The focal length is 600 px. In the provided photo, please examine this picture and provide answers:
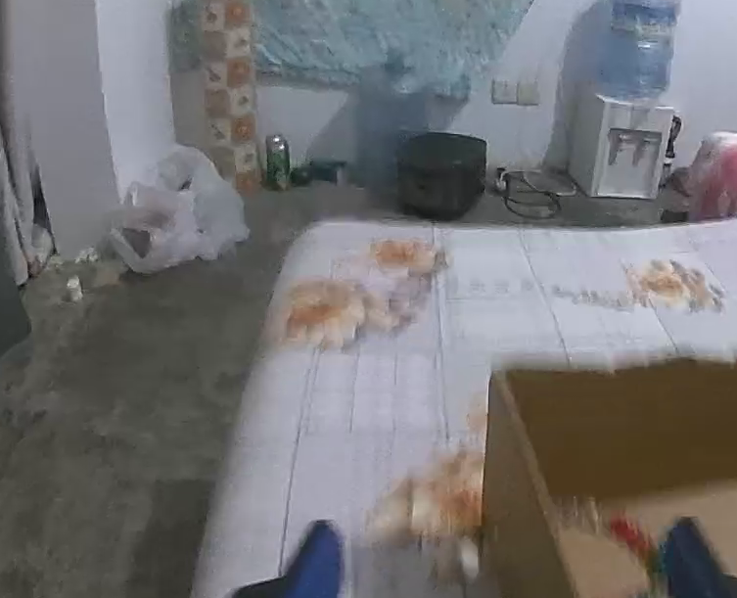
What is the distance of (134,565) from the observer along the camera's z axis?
0.815 meters

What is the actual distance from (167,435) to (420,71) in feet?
4.691

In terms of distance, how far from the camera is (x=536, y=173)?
6.825 ft

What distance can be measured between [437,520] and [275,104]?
6.215 ft

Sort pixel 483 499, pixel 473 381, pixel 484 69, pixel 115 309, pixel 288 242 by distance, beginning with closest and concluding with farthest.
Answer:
pixel 483 499, pixel 473 381, pixel 115 309, pixel 288 242, pixel 484 69

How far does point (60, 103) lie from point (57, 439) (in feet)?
3.026

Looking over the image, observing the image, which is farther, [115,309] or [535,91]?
[535,91]

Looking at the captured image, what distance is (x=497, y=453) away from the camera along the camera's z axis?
10.41 inches

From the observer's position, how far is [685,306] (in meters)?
0.503

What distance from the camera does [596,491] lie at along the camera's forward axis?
311 mm

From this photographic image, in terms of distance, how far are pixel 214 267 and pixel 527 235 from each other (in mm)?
1108

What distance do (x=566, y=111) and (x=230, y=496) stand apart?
1952mm

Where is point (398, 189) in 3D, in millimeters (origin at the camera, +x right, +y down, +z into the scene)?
(84, -333, 1820)

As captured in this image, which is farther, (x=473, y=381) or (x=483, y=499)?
(x=473, y=381)

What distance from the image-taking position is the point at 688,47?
5.800 feet

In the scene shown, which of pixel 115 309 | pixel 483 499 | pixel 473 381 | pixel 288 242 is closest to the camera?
pixel 483 499

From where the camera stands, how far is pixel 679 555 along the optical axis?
9.1cm

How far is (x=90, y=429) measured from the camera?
108.3cm

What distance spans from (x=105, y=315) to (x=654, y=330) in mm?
1317

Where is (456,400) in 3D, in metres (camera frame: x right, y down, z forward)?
(0.060, 0.070, 0.408)

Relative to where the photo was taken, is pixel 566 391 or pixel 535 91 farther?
pixel 535 91

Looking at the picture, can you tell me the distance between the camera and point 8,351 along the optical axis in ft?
4.347

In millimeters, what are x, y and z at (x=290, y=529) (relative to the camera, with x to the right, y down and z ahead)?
(-47, 125, 318)
